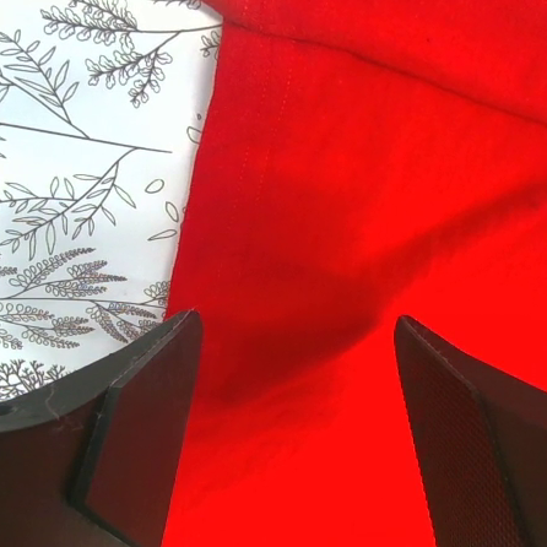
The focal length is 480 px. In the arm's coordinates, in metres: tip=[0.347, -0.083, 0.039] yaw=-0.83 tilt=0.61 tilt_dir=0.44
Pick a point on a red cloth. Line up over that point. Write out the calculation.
Red cloth: pixel (434, 145)
Going straight down, the gripper lands at: (281, 299)
Gap right in the image ≈ 0.052 m
Gap up in the image ≈ 0.053 m
Image right, in the arm's axes = (cos(yaw), sin(yaw)) = (cos(-0.83), sin(-0.83)) = (0.675, -0.738)
Image up, in the arm's axes = (-sin(yaw), cos(yaw)) = (0.738, 0.675)
Move = gap right * image right + gap up * image up = 0.052 * (0.675, -0.738) + 0.053 * (0.738, 0.675) = (0.074, -0.003) m
Target = tip + move = (0.347, -0.083) + (0.074, -0.003) = (0.421, -0.086) m
Length of the move = sqrt(0.074^2 + (-0.003)^2) = 0.074 m
Lined up before the move (within 0.02 m)? 0.074 >= 0.02, so no
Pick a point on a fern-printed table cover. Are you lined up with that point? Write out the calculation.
Fern-printed table cover: pixel (64, 79)
Going straight down, the gripper lands at: (281, 299)
Gap right in the image ≈ -0.063 m
Gap up in the image ≈ 0.071 m
Image right, in the arm's axes = (cos(yaw), sin(yaw)) = (cos(-0.83), sin(-0.83)) = (0.675, -0.738)
Image up, in the arm's axes = (-sin(yaw), cos(yaw)) = (0.738, 0.675)
Move = gap right * image right + gap up * image up = -0.063 * (0.675, -0.738) + 0.071 * (0.738, 0.675) = (0.010, 0.094) m
Target = tip + move = (0.347, -0.083) + (0.010, 0.094) = (0.357, 0.011) m
Length of the move = sqrt(0.010^2 + 0.094^2) = 0.095 m
Lined up (within 0.02 m)? 0.095 >= 0.02, so no
